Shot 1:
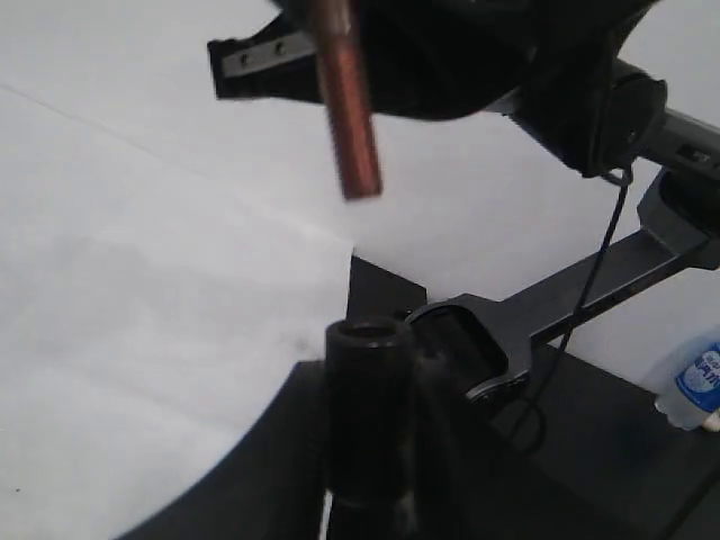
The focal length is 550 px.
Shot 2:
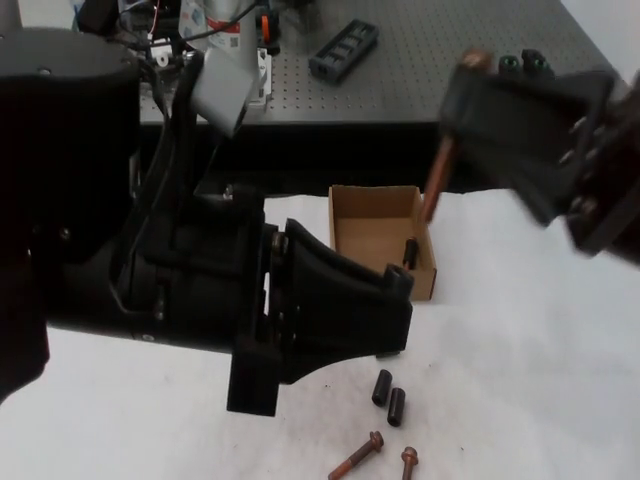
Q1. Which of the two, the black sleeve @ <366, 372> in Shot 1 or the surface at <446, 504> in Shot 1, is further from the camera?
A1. black sleeve @ <366, 372> in Shot 1

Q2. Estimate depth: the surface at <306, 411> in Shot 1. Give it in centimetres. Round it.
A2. 9

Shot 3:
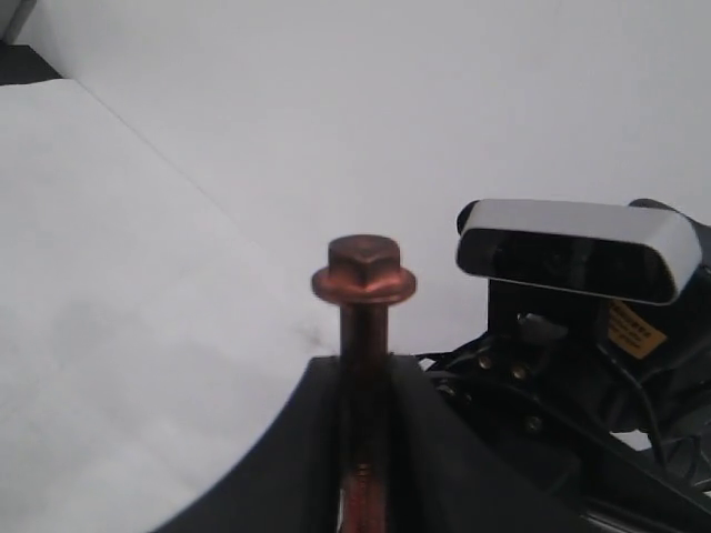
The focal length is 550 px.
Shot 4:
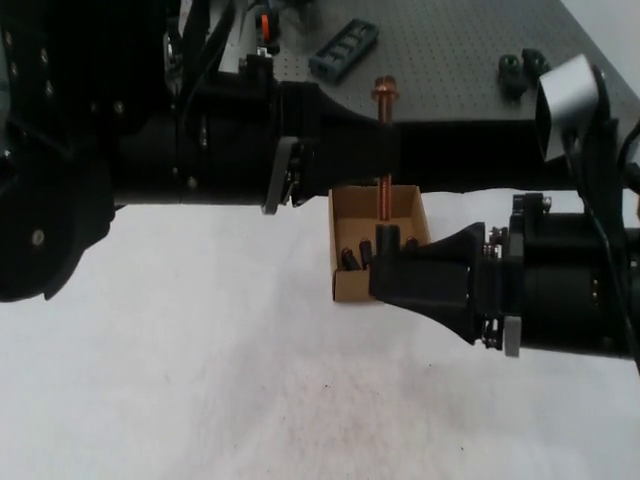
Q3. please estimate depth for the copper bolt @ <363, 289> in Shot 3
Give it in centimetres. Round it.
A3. 10

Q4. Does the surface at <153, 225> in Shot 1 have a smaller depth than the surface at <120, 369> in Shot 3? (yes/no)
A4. No

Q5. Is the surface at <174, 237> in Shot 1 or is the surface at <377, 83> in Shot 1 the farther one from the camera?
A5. surface at <174, 237> in Shot 1

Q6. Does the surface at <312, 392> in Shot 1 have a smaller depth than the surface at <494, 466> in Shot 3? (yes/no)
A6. No

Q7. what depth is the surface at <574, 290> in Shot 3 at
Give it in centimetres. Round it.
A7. 19

